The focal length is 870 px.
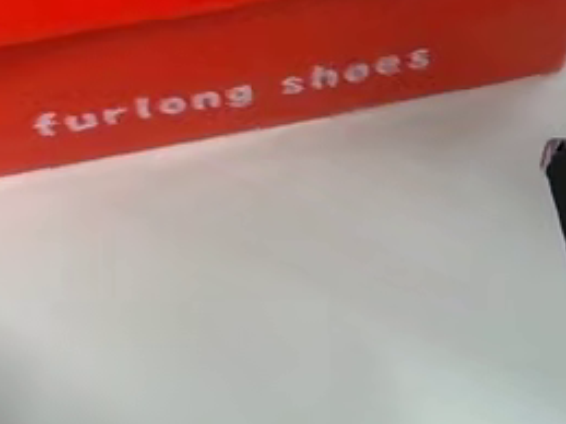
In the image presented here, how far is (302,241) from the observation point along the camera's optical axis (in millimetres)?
208

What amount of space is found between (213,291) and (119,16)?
0.065 metres

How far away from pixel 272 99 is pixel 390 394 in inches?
2.95

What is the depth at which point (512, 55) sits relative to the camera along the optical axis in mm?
226

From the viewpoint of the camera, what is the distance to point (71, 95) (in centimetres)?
19.3

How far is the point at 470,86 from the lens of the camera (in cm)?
23.2

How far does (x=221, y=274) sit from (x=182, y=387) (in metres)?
0.030

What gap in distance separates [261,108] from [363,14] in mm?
34

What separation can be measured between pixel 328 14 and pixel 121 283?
0.255ft

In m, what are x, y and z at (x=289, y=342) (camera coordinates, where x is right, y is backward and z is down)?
(0.001, -0.190, 0.028)

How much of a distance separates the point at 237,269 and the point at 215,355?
2.3 cm

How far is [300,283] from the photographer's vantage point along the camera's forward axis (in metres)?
0.200

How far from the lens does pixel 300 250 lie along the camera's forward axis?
0.677 ft

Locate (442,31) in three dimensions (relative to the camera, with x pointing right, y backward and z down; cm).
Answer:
(3.8, -21.0, -4.4)

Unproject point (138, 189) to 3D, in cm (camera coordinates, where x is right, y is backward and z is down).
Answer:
(-3.6, -21.5, -0.6)

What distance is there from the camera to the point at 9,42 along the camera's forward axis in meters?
0.175

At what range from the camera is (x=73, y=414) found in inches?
7.00

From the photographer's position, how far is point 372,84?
0.218 m
